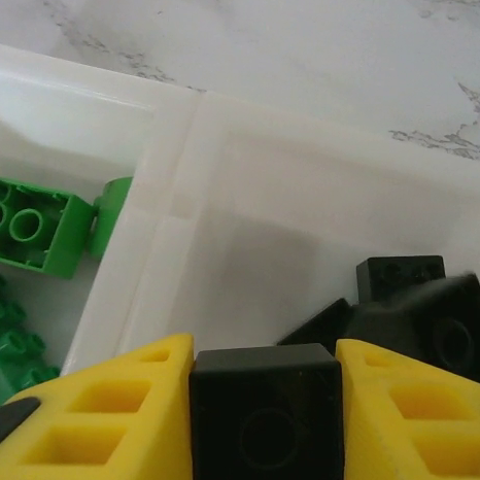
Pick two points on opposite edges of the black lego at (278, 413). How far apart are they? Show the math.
True size ~ 3.1 cm
Endpoints: (189, 416), (342, 412)
Size in the image = sqrt((342 - 189)**2 + (416 - 412)**2) = 153 px
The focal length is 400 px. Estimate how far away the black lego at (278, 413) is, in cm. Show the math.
Distance from the camera = focal length * true size / size in the image = 400 * 3.1 / 153 = 8.1 cm
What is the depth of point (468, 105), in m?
0.206
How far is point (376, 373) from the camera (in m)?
0.074
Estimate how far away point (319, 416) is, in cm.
8.1
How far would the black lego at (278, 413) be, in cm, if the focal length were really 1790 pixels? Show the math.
Distance from the camera = focal length * true size / size in the image = 1790 * 3.1 / 153 = 36.3 cm
